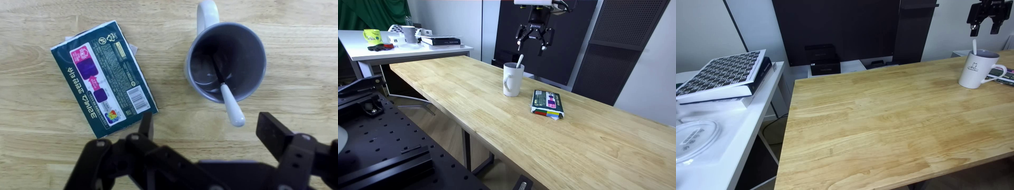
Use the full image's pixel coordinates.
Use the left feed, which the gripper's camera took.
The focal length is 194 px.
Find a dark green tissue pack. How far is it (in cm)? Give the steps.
Position in the image: (105, 79)
Edges: (84, 31), (130, 125)
Span in pixels = √((130 − 84)² + (125 − 31)²) = 105 px
Real span ≈ 15.9 cm
Distance = focal length × real span / span in pixels = 194 × 15.9 / 105 = 29.4 cm
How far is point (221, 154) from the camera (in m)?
0.347
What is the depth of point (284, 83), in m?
0.334
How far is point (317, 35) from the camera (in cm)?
32.6
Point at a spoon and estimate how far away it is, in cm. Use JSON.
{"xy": [232, 105], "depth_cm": 18.3}
